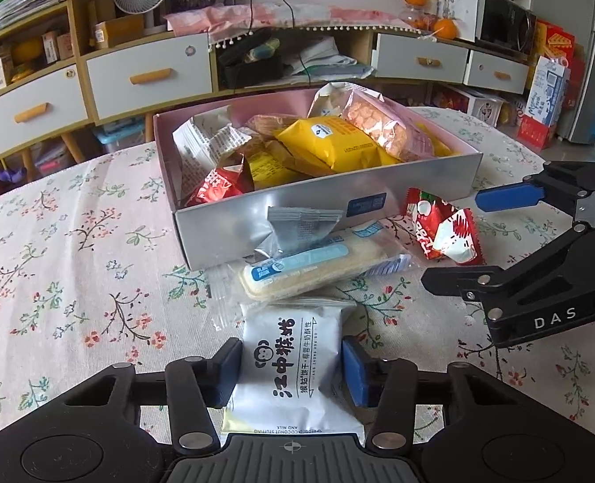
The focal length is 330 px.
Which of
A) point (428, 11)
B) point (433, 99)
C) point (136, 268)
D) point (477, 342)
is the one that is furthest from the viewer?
point (433, 99)

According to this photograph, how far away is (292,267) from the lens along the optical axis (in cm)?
16.6

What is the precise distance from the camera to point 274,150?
234 millimetres

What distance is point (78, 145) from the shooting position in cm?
86.7

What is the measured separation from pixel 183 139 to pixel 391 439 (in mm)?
252

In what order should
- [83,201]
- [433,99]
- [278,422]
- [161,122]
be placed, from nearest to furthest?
[278,422] → [83,201] → [161,122] → [433,99]

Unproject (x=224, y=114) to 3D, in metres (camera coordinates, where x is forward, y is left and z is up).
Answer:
(0.266, 0.062, 0.111)

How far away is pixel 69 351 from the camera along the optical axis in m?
0.152

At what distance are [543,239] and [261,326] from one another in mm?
252

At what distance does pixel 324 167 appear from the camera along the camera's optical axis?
21.8 cm

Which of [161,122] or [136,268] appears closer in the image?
[136,268]

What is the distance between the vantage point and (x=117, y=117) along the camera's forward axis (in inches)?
32.65

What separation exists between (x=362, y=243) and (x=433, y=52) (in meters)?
1.210

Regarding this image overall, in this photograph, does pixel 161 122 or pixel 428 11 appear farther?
pixel 428 11

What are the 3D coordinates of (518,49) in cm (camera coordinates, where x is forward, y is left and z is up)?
(112.0, -105.6, 94.8)

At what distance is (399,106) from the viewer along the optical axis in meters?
0.325

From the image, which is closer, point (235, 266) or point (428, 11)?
point (235, 266)

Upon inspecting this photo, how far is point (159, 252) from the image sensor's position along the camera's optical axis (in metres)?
0.216

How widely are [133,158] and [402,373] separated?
0.347m

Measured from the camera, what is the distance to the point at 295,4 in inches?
34.30

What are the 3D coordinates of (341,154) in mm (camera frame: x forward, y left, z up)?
(232, -32, 63)

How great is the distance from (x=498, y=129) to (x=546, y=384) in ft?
5.388

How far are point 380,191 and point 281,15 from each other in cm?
91.2
